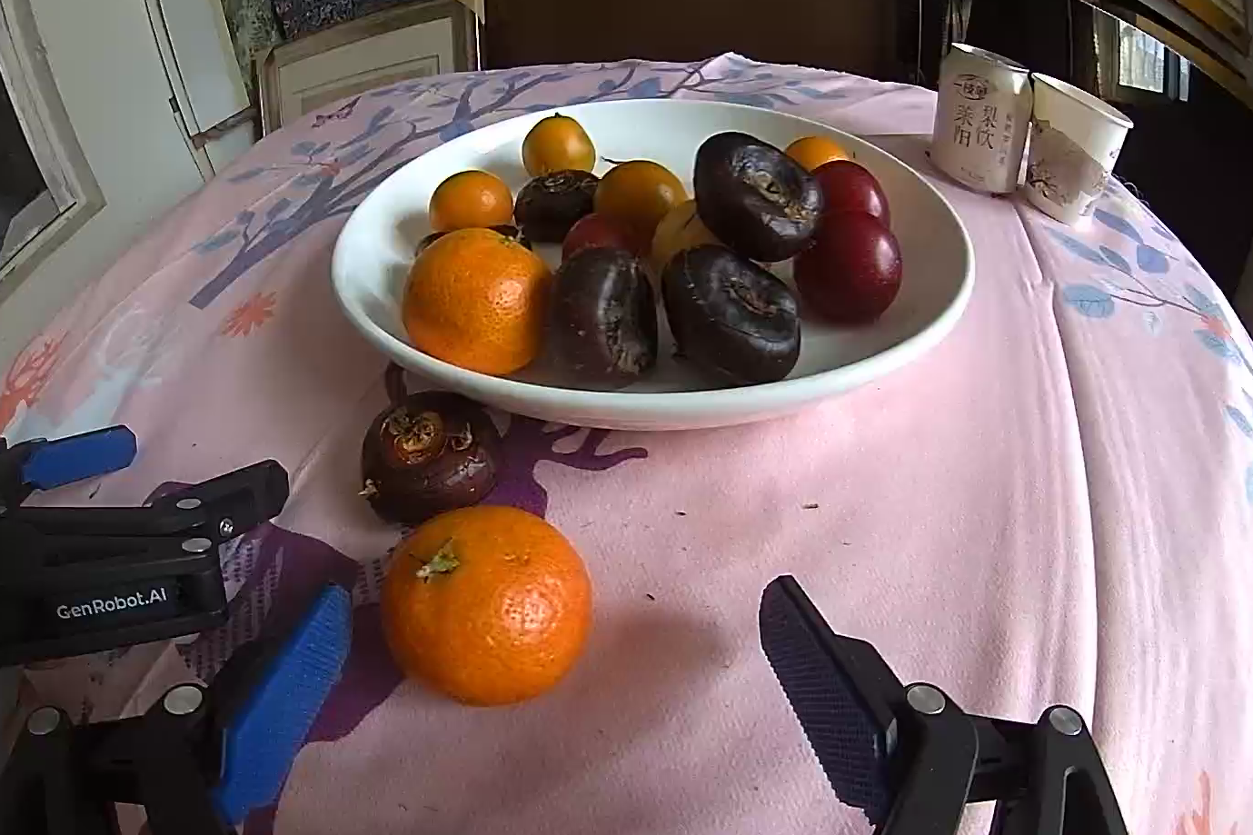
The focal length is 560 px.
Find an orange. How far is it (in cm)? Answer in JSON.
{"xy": [486, 590], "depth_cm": 10.1}
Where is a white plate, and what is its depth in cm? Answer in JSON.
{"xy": [384, 229], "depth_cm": 22.7}
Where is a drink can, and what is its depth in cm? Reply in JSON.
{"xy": [986, 97], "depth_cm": 20.8}
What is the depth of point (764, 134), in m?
0.26
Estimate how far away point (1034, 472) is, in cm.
13.0
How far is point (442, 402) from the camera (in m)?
0.16
